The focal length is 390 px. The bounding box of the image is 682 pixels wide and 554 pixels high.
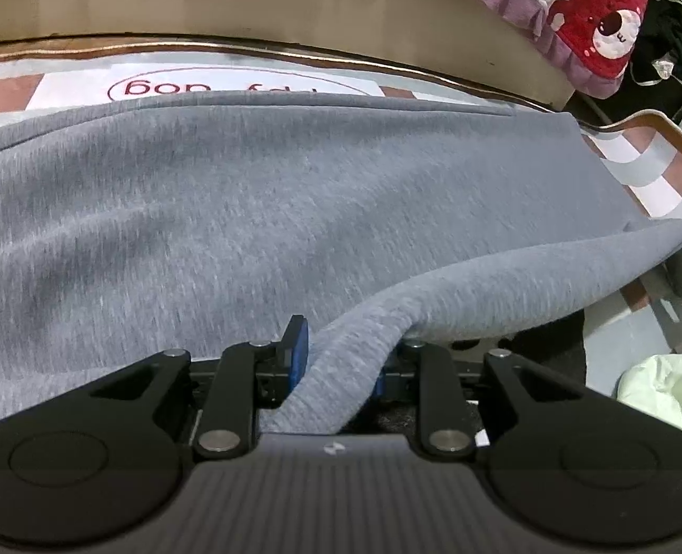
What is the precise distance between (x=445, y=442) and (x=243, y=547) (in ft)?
0.127

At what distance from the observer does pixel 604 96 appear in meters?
0.522

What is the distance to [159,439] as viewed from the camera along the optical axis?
6.0 centimetres

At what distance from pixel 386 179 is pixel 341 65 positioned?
20.9cm

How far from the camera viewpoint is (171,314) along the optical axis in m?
0.176

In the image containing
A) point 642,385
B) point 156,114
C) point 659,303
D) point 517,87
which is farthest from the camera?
point 517,87

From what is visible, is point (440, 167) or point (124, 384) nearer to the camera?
point (124, 384)

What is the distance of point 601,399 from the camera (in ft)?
0.223

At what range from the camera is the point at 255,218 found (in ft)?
0.742

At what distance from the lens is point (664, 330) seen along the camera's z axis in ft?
1.041

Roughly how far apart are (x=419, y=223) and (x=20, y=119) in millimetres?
334

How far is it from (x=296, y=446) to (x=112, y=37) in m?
0.461

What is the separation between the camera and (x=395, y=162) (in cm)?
30.8

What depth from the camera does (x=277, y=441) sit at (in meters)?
0.065

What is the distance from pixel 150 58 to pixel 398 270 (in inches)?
12.44

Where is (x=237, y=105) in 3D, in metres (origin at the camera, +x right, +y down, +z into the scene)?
(-0.073, -0.120, 0.252)

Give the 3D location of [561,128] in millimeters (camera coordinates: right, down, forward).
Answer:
(335, -215, 497)

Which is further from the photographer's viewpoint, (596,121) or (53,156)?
(596,121)

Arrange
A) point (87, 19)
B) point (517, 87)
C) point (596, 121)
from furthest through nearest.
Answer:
point (596, 121), point (517, 87), point (87, 19)

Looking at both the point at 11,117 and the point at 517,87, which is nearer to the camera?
the point at 11,117

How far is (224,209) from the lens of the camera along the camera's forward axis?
22.2 cm

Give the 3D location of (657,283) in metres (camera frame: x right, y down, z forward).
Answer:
(0.385, 0.020, 0.366)

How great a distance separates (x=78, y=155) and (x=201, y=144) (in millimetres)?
80
